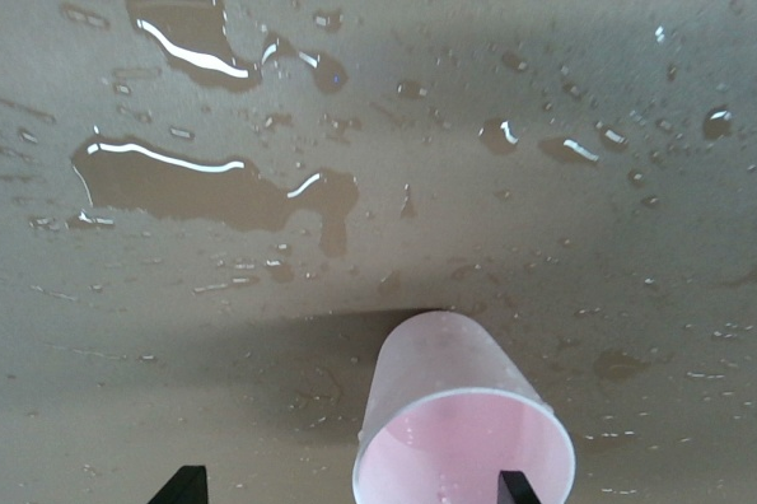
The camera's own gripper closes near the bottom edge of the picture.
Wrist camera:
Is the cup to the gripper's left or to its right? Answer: right
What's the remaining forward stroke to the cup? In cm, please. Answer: 5.2
